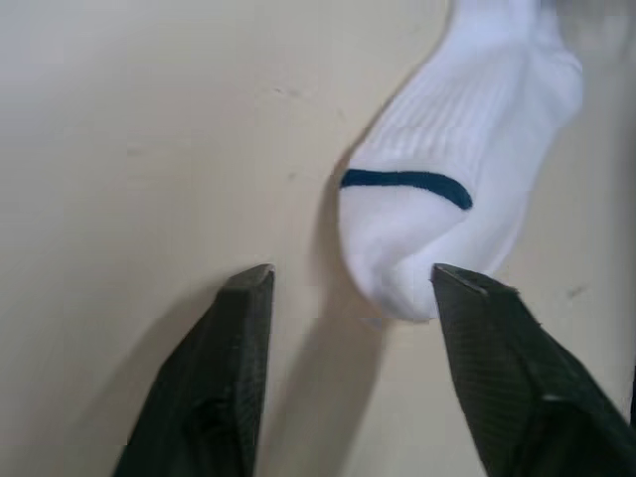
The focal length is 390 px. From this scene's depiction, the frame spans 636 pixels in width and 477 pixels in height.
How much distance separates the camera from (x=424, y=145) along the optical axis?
12.8 centimetres

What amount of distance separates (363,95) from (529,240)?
0.087 metres

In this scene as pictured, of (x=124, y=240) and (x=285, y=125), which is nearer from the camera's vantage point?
(x=124, y=240)

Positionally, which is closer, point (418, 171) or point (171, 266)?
point (171, 266)

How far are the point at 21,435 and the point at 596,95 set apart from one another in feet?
0.957

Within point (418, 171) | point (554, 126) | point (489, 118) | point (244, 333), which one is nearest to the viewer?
point (244, 333)

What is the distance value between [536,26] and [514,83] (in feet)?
0.218

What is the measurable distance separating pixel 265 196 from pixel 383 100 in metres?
0.063

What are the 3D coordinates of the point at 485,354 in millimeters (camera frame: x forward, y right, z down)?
(71, 30, 21)

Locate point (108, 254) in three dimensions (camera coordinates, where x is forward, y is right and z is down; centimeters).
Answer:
(8.8, -4.7, 0.4)

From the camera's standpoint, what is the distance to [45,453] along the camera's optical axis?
73 mm

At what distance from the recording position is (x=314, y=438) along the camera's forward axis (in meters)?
0.096

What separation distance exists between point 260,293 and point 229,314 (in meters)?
0.011

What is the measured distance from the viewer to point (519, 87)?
18.1cm

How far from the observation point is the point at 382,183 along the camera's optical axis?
11.5 centimetres

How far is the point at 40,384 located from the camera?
0.076 m

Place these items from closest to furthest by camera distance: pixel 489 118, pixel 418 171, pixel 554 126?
1. pixel 418 171
2. pixel 489 118
3. pixel 554 126

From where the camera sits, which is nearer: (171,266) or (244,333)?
(244,333)

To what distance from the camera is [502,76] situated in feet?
0.565

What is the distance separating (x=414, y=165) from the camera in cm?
11.8

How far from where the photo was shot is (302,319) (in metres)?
0.104

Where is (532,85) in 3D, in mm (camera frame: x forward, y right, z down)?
(193, 106, -75)
